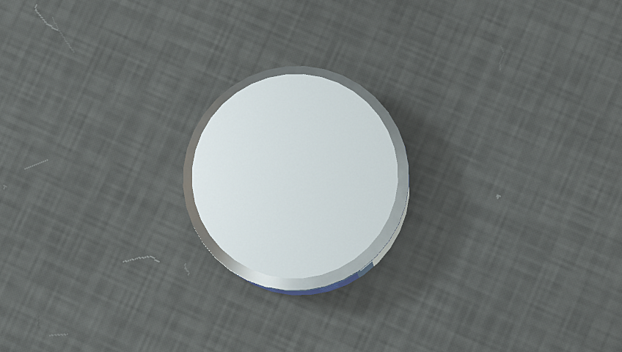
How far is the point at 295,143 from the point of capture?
56.8 cm

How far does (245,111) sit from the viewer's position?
57.1cm

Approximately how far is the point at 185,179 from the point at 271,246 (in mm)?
42

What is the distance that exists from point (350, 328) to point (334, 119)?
0.084m

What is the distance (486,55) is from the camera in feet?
1.979

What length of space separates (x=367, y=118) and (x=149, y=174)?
0.315 feet

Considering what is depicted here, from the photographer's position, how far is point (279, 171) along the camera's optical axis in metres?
0.567

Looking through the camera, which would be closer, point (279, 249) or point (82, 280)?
point (279, 249)

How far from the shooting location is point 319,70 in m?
0.574

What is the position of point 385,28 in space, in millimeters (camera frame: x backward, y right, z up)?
(-608, 30, 59)

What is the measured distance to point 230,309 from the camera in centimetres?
59.5

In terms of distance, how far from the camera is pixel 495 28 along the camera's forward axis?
605 millimetres

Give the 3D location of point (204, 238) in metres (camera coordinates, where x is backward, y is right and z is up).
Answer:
(-0.568, -0.040, -0.023)

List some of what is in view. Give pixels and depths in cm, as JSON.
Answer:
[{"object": "can", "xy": [297, 180], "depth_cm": 56.6}]

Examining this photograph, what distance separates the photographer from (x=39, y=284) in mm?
602

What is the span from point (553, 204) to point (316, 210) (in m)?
0.097

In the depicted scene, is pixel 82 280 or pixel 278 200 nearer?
pixel 278 200
